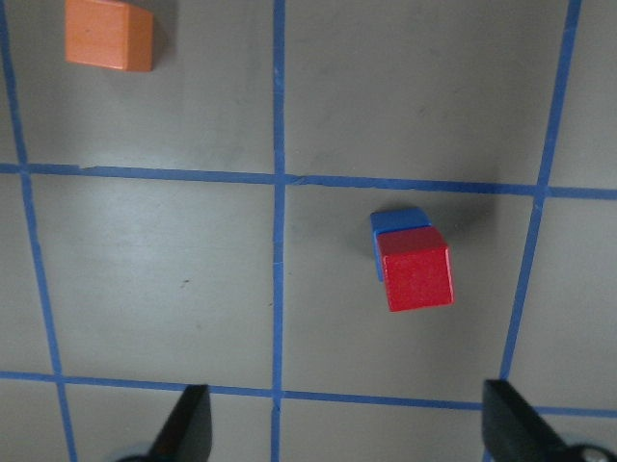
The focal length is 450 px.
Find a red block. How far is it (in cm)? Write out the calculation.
Position in the image: (415, 254)
Endpoints: (411, 229), (422, 307)
Span in pixels = √((422 − 411)² + (307 − 229)²) = 79 px
Actual span ≈ 6.4 cm
Distance = focal length × actual span ÷ span in pixels = 450 × 6.4 ÷ 79 = 36.5 cm
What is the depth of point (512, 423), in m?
0.123
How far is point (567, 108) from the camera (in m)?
0.383
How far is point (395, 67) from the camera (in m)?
0.380
